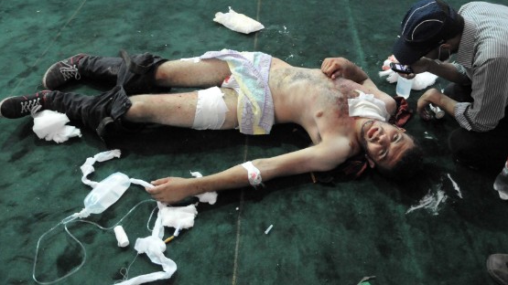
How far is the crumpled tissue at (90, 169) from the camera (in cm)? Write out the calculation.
Edge pixels: (116, 149), (86, 185)
True span ~ 25.8 cm
Span in the image = sqrt((116 - 86)**2 + (185 - 149)**2) = 47 px
Focal length ~ 400 px
Depth = focal length * true span / span in the image = 400 * 25.8 / 47 = 219.6 cm
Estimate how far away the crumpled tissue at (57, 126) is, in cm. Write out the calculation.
Edge pixels: (33, 122), (81, 132)
True span ~ 28.3 cm
Span in the image = sqrt((81 - 33)**2 + (132 - 122)**2) = 49 px
Depth = focal length * true span / span in the image = 400 * 28.3 / 49 = 231.0 cm
